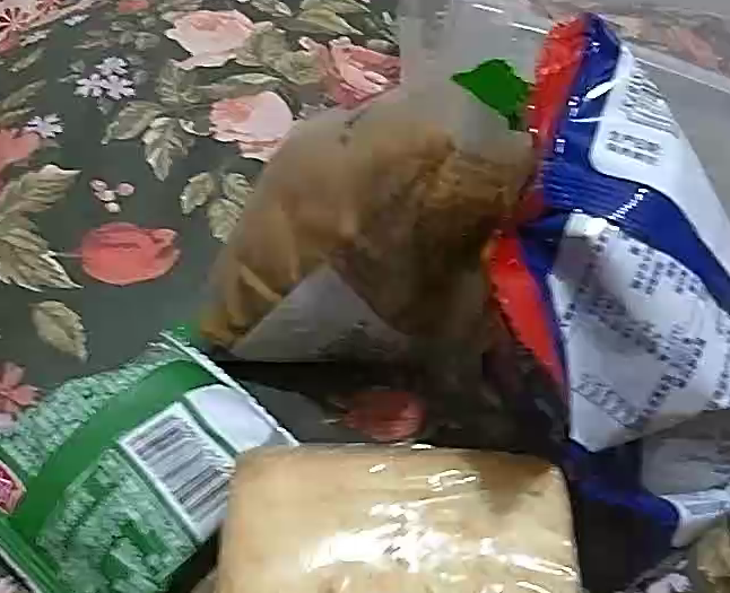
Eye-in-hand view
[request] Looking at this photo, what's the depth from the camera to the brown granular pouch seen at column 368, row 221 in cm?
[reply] 13.8 cm.
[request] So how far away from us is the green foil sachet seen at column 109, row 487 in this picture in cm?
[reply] 11.6 cm.
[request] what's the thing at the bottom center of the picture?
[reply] it's a pale tan, squarish item wrapped in shiny clear plastic.
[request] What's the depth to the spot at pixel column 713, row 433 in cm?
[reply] 11.5 cm.
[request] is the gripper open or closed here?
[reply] can't tell, it's not clearly in view
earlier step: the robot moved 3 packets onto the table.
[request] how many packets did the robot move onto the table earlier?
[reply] it moved 3 packets onto the table.
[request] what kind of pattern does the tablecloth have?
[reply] flowers and leaves
